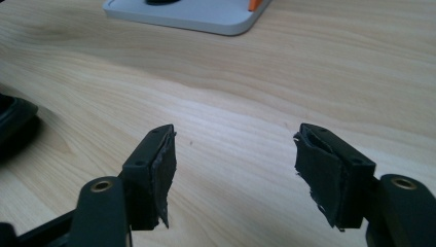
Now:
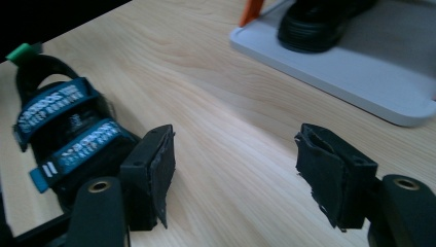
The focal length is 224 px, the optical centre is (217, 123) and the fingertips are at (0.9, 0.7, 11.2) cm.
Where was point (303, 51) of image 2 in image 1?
[164, 3]
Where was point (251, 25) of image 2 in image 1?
out of view
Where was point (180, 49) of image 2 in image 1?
[60, 29]
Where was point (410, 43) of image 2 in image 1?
out of view
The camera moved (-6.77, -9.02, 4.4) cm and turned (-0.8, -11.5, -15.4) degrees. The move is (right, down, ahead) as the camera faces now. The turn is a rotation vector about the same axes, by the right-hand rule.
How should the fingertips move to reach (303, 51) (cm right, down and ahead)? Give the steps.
Same point in image 1: (164, 3)
Lens distortion: small
Without the rotation = (164, 3) rotated by (0.8, 11.5, 15.4) degrees = (243, -3)
Shift in x = 243 − 303 = -60 px
Pixels from centre = 243 − 217 = 26 px
Depth = (focal length × move right − pixels from centre × move ahead) / shift = (224 × (-6.77) − 26 × 4.4) / (-60) = (-1516.48 − 114.4) / (-60) = -1630.88 / (-60) = 27.2 cm
Right of the camera = (x − centre x) × depth / focal length = (303 − 217) × 27.2 / 224 = 10.4 cm
Down from the camera = (y − centre y) × depth / focal length = (51 − 123) × 27.2 / 224 = -8.7 cm
From the fingertips = (right, down, depth) − fingertips = (10.4, -8.7, 27.2) − (0.9, 0.7, 11.2) = (9.5, -9.4, 16.0) cm
If I closed now, would that point be between the fingertips? no
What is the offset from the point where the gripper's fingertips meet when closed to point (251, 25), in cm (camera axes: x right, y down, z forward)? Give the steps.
Same point in image 1: out of view, so can't triangulate
Estimated depth ≈ 32.1 cm
Right of the camera = (x − centre x) × depth / focal length = (251 − 217) × 32.1 / 224 = 4.9 cm
Down from the camera = (y − centre y) × depth / focal length = (25 − 123) × 32.1 / 224 = -14.0 cm
From the fingertips = (right, down, depth) − fingertips = (4.9, -14.0, 32.1) − (0.9, 0.7, 11.2) = (4.0, -14.7, 20.9) cm
If I closed now, would that point be between the fingertips? no
